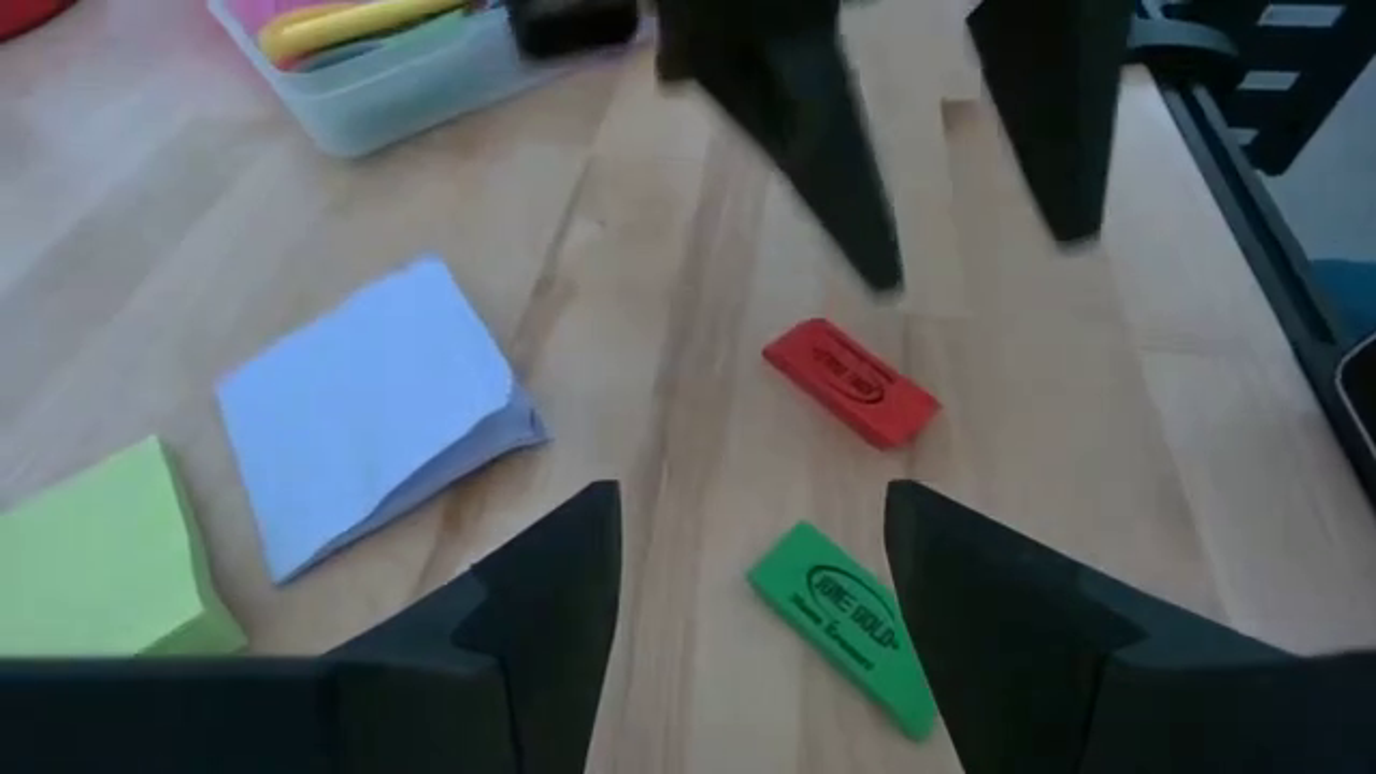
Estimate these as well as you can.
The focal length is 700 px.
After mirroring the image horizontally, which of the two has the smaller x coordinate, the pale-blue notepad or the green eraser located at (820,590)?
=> the green eraser
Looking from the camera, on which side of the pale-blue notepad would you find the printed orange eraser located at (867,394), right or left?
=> right
